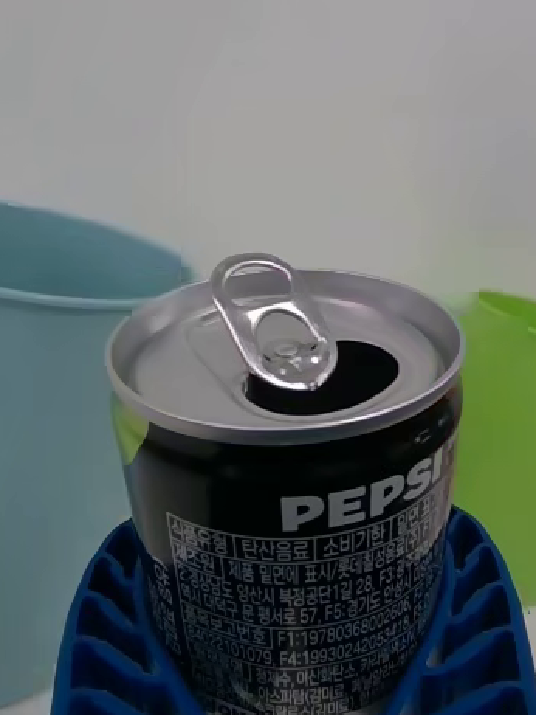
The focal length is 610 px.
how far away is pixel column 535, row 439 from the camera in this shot 443 mm
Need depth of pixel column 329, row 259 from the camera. 496 mm
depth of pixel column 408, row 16 434 mm
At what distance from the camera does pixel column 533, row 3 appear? 461 mm
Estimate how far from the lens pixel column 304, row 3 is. 410 mm
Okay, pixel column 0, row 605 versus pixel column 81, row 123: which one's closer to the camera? pixel column 0, row 605
